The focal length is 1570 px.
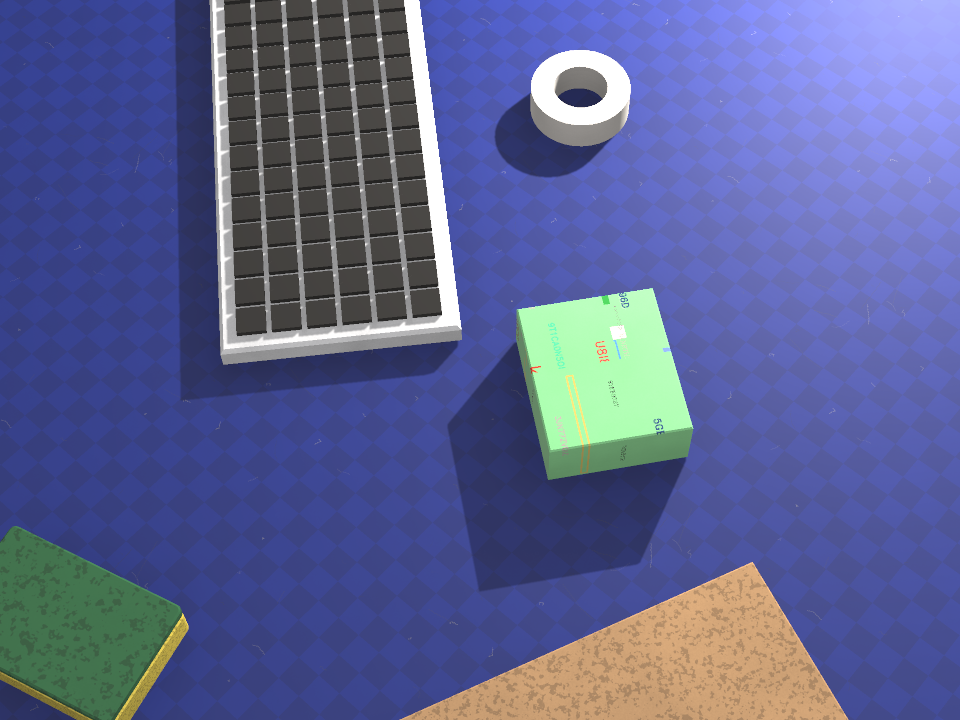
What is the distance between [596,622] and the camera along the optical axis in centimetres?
76.9

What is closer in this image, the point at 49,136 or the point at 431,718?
the point at 431,718

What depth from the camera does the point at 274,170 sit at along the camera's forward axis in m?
0.901

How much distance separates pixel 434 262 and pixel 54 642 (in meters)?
0.285

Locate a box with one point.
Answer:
(602, 384)

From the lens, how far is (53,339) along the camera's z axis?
86.2 cm

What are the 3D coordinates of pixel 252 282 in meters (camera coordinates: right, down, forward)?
(-0.125, -0.042, 0.860)

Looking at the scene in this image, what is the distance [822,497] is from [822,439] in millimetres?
34

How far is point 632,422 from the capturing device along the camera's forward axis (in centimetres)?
79.3

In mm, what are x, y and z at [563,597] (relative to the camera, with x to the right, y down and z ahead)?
(41, 118, 777)

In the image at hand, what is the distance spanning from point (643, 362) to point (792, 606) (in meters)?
0.144

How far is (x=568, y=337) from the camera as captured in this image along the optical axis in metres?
0.821

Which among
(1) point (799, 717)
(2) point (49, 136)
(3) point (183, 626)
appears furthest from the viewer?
(2) point (49, 136)

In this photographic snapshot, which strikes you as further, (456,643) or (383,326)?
(383,326)

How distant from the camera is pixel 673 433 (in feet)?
2.599

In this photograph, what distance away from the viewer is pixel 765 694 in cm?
66.7

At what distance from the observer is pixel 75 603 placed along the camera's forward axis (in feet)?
2.468

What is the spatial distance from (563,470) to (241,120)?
0.970 feet
